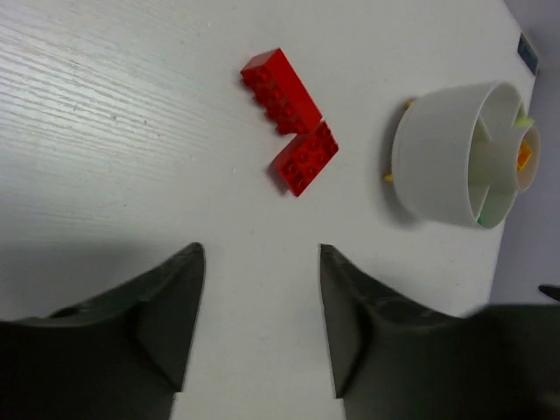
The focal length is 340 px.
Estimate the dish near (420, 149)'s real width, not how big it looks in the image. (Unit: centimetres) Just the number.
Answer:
14.4
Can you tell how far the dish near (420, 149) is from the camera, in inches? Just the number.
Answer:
13.1
